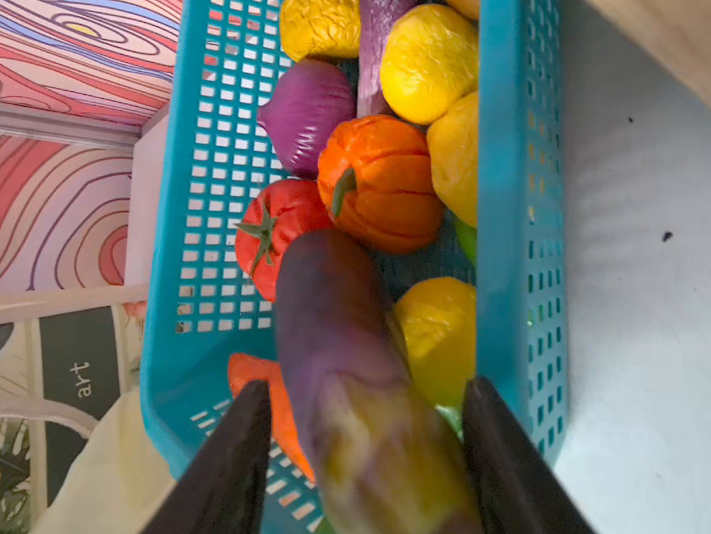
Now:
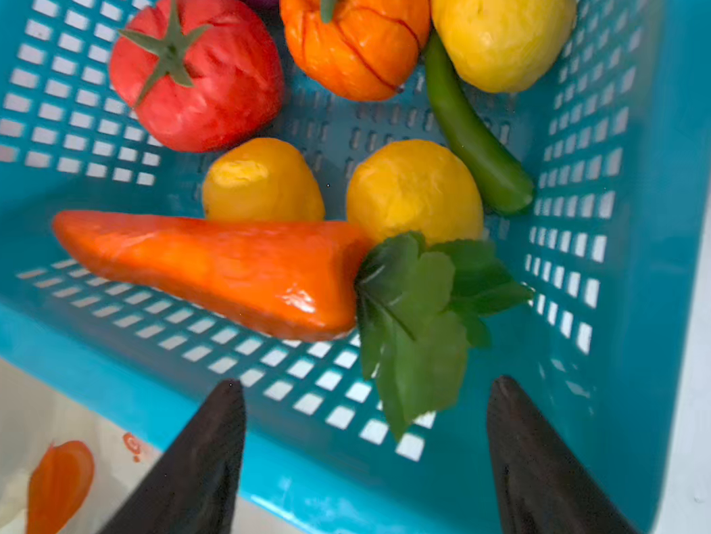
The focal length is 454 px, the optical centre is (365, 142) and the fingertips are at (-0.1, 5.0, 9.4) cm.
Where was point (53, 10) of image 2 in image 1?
[200, 208]
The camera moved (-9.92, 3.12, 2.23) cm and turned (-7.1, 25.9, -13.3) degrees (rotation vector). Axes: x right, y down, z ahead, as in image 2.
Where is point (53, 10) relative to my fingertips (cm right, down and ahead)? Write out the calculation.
Same point in image 1: (200, 208)
Lens distortion: small
Corrected for the turn = (200, 208) rotated by (7.1, -25.9, 13.3) degrees = (-108, 81)
Disparity in x = -108 - 53 = -161 px
Pixels from centre = -108 - 365 = -473 px
Depth = (focal length * move right - pixels from centre * move ahead) / disparity = (454 * (-9.92) - (-473) * 2.23) / (-161) = (-4503.68 - (-1054.79)) / (-161) = -3448.89 / (-161) = 21.4 cm
Right of the camera ≈ -14.7 cm
Down from the camera ≈ -5.9 cm
From the fingertips = (right, down, depth) - fingertips = (-14.7, -5.9, 21.4) - (-0.1, 5.0, 9.4) = (-14.6, -10.9, 12.0) cm
If I closed now, would that point be between the fingertips? no
